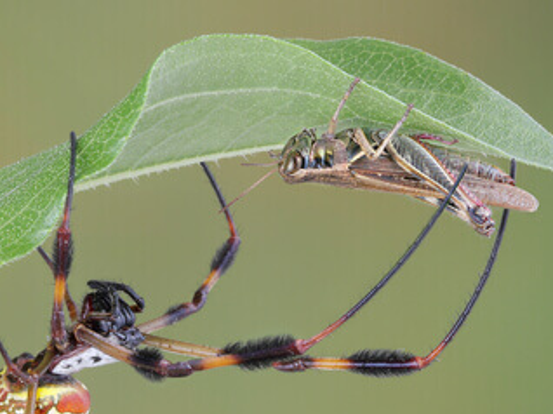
Tell me the distance from the camera to the grasshopper located at (399,169).
Answer:
Approx. 18 cm
Looking at this picture, how long is the grasshopper located at (399,169)?
Answer:
Approx. 3 cm
